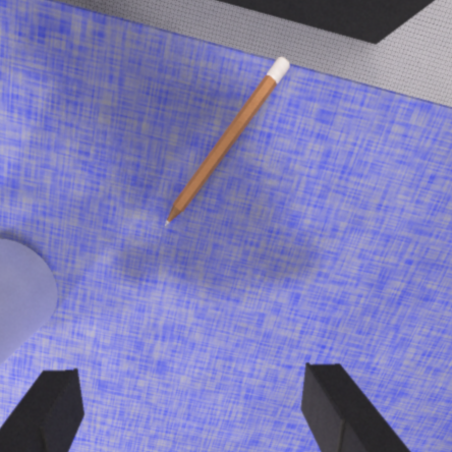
How far from the tips of my gripper is the pencil? 15.9cm
How far apart are the jaw tips and point (x=63, y=8)? 23.6cm
